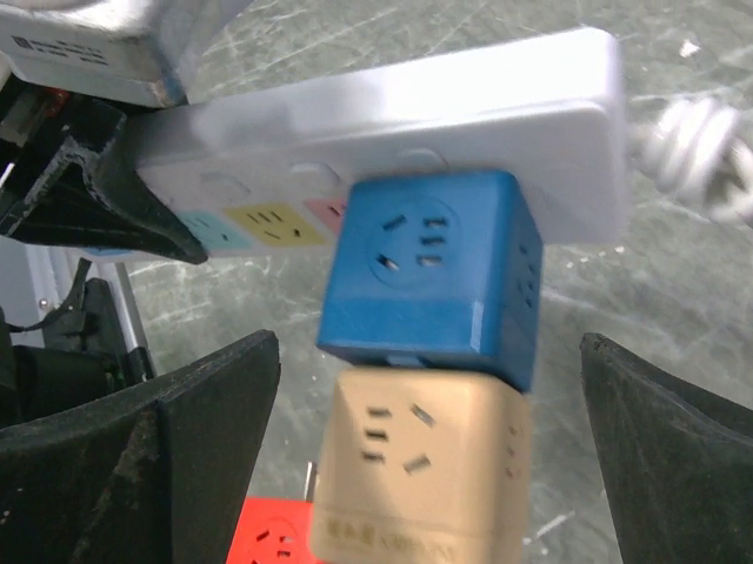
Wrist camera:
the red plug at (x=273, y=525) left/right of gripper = left
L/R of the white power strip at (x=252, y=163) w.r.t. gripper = left
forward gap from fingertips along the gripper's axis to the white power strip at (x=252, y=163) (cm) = 6
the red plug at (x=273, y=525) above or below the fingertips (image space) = below
